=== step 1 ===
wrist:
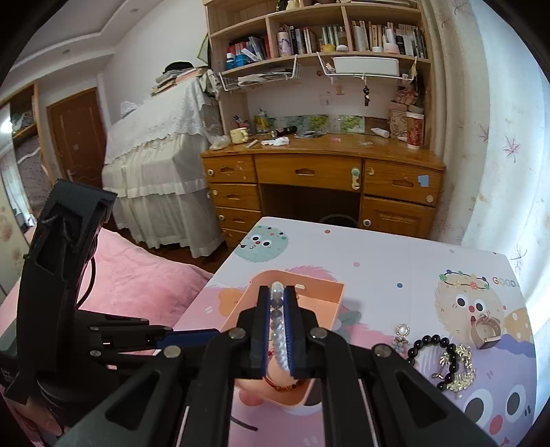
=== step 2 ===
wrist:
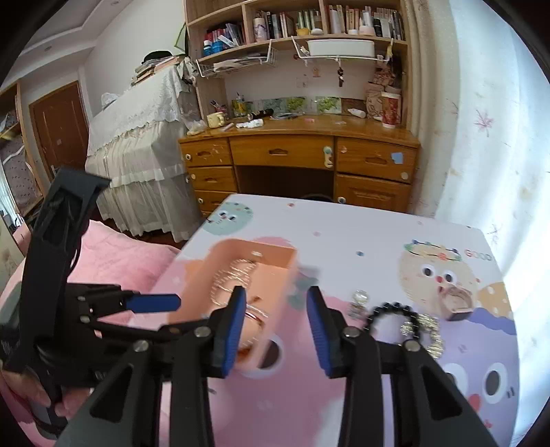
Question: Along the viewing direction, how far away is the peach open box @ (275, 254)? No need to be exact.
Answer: roughly 321 mm

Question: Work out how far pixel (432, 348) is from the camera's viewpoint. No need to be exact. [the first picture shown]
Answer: roughly 204 mm

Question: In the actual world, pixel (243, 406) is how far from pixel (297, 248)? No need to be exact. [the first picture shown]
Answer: roughly 305 mm

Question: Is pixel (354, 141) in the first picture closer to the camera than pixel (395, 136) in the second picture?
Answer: no

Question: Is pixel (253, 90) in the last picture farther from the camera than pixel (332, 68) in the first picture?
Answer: yes

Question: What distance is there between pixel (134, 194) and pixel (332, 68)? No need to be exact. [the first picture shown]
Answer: roughly 1548 mm

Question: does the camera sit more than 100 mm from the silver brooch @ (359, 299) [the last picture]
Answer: yes

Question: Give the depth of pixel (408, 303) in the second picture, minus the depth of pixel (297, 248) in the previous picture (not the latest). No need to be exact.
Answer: -169 mm

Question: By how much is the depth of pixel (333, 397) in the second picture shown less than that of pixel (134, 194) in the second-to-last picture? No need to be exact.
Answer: 1144 mm

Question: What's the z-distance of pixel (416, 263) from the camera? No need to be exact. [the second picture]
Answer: roughly 306 mm

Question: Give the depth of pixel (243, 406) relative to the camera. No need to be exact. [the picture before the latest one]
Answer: roughly 193 mm

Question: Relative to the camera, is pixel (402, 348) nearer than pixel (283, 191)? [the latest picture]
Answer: yes

